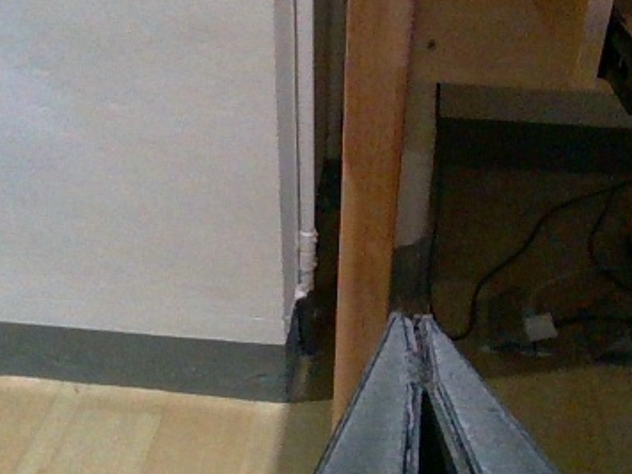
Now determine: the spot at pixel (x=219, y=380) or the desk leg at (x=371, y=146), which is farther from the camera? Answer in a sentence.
Comparing the desk leg at (x=371, y=146) and the spot at pixel (x=219, y=380), the more distant object is the spot at pixel (x=219, y=380).

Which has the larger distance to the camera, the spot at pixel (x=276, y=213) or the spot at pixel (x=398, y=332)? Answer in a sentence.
Of the spot at pixel (x=276, y=213) and the spot at pixel (x=398, y=332), the more distant from the viewpoint is the spot at pixel (x=276, y=213).

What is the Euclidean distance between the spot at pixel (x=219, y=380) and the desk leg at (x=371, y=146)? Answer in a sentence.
The desk leg at (x=371, y=146) lies at a distance from the spot at pixel (x=219, y=380) of about 68 cm.

